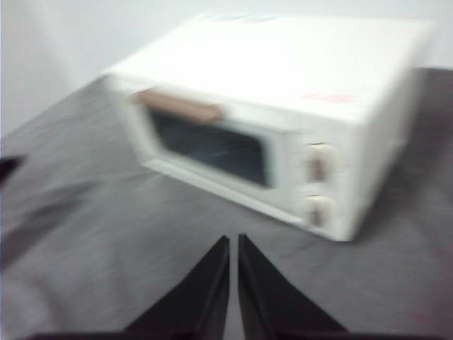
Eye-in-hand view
the oven @ (x=276, y=120) physical width: 11.0 in
the oven @ (x=276, y=120) z distance from camera: 12.3 in
